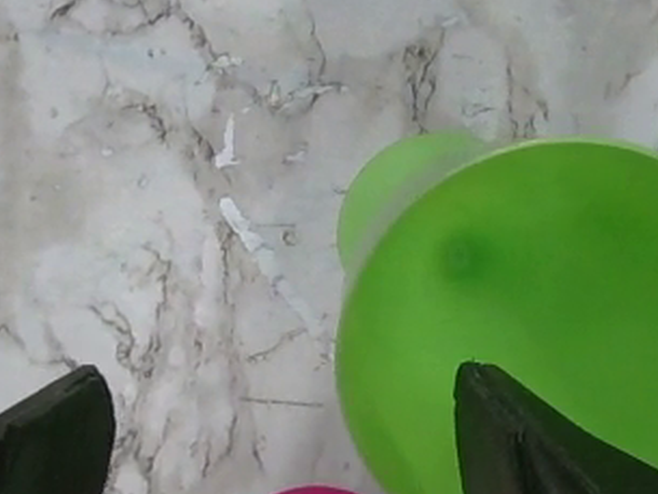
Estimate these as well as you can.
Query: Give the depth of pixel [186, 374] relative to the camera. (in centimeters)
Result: Approximately 32.7 centimeters
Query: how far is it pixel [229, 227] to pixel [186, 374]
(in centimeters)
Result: Approximately 6.0 centimeters
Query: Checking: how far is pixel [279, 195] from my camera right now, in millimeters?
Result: Approximately 317 millimeters
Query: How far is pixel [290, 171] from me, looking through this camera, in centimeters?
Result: Approximately 31.5 centimeters
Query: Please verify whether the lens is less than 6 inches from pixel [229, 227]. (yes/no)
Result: No
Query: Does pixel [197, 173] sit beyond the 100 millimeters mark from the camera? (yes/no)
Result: Yes
